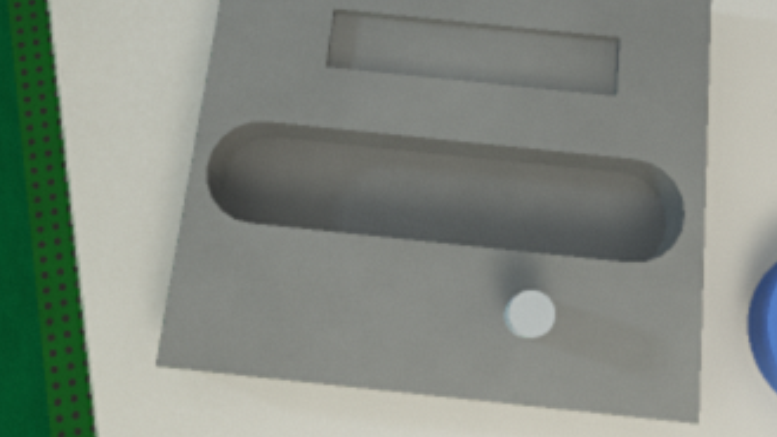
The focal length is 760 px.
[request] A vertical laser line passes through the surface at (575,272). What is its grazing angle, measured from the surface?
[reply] 90 degrees
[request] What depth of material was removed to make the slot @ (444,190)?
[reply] 0.024 meters
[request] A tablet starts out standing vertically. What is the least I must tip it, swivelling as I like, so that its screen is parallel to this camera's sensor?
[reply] 80 degrees
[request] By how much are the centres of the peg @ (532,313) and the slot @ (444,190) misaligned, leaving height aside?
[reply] 0.056 meters
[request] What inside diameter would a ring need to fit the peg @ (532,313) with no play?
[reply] 0.016 meters
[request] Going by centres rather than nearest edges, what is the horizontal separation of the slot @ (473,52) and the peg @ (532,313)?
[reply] 0.106 meters
